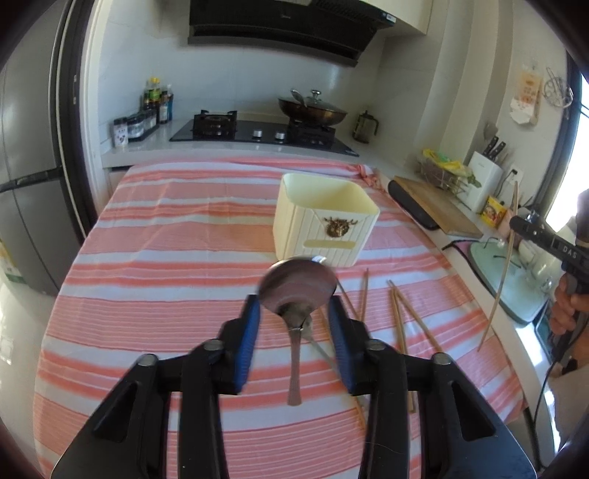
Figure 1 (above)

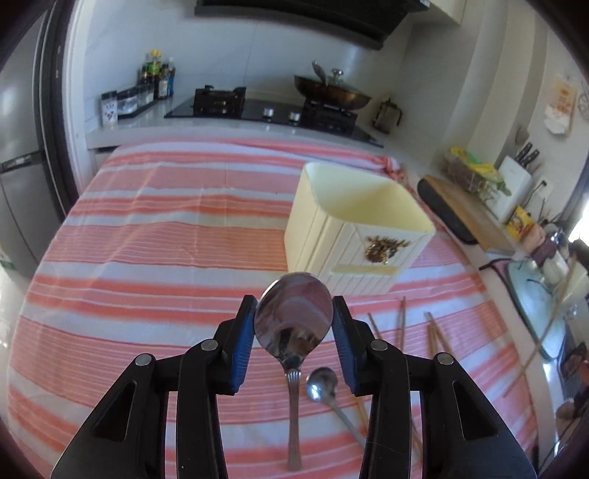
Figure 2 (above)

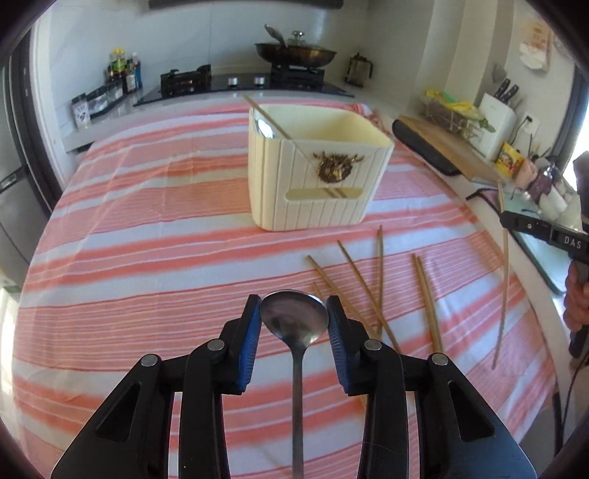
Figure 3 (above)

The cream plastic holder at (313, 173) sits 22.8 centimetres from the camera.
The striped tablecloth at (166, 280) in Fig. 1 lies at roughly 32.2 centimetres from the camera.
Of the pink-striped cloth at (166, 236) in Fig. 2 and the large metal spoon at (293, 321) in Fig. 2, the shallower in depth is the large metal spoon.
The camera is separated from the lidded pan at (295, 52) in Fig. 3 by 57.0 centimetres.
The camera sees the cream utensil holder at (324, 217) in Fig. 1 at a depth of 34.1 centimetres.
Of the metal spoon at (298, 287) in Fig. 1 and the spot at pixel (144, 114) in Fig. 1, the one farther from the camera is the spot at pixel (144, 114) in Fig. 1.
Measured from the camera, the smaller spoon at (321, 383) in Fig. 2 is 19.0 centimetres away.
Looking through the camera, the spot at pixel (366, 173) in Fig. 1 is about 78.4 centimetres away.
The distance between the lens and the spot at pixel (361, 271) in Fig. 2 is 26.4 centimetres.
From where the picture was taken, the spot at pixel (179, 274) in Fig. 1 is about 33.8 centimetres away.
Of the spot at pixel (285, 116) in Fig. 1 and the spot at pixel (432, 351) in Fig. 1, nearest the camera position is the spot at pixel (432, 351) in Fig. 1.
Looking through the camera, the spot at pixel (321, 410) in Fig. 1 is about 22.2 centimetres away.
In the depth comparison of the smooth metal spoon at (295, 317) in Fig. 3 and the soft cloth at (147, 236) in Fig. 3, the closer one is the smooth metal spoon.
